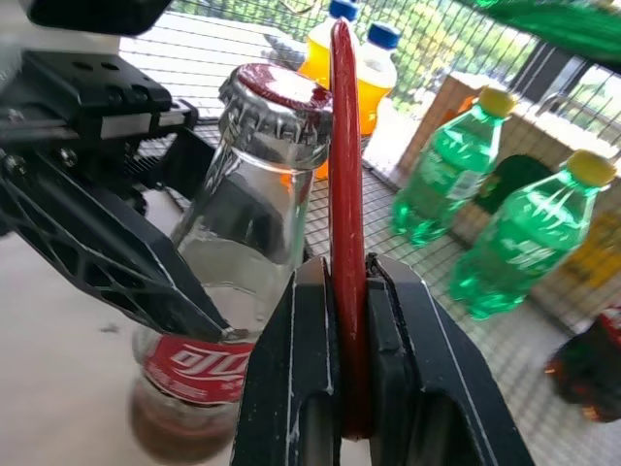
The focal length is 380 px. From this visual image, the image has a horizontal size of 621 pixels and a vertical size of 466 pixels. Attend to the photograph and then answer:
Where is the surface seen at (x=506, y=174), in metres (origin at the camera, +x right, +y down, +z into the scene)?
(0.223, -0.066, 0.424)

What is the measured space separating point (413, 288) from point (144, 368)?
5.00 inches

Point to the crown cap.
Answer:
(277, 96)

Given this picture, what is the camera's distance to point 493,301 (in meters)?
0.322

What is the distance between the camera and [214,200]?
117mm

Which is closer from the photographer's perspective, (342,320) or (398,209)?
(342,320)

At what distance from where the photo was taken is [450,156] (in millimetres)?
324

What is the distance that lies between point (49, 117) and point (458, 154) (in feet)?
0.971

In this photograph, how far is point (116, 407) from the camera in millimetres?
184

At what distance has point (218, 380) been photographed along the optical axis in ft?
0.474

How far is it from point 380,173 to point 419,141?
70mm

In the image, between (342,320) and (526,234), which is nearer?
(342,320)

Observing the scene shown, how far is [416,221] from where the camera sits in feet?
1.200

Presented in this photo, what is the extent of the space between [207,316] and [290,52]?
641 millimetres

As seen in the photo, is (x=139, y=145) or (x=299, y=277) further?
(x=139, y=145)

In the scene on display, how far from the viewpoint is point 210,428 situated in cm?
17.8

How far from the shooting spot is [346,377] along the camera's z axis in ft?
0.220

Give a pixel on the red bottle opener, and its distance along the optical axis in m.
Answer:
(345, 175), 0.075 m

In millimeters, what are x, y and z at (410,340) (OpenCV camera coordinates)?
(17, 17, 62)
